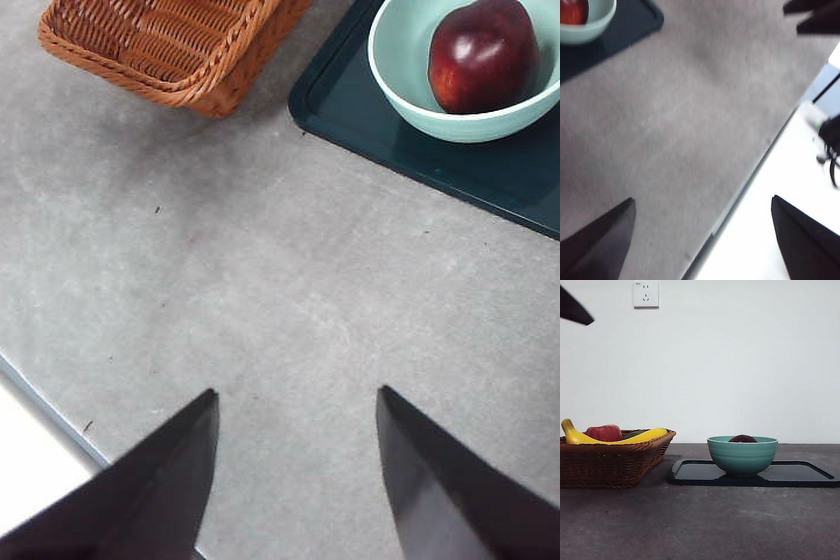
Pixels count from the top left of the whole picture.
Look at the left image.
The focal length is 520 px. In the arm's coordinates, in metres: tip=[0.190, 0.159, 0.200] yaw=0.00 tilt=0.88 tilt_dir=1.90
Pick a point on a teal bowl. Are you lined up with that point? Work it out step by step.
Teal bowl: at (476, 126)
Going straight down, the gripper lands at: (415, 475)
Offset right in the picture ≈ 0.055 m
Offset up in the picture ≈ 0.166 m
Picture right, in the arm's axes = (cos(yaw), sin(yaw)) = (cos(0.00), sin(0.00)) = (1.000, 0.000)
Picture up, in the arm's axes = (-sin(yaw), cos(yaw)) = (0.000, 1.000)
Move = offset right × picture right + offset up × picture up = 0.055 × (1.000, 0.000) + 0.166 × (0.000, 1.000) = (0.055, 0.166) m
Goal = tip + move = (0.190, 0.159) + (0.055, 0.166) = (0.245, 0.325) m
Length of the move = √(0.055² + 0.166²) = 0.175 m
Lined up (within 0.02 m)? 0.175 ≥ 0.02, so no
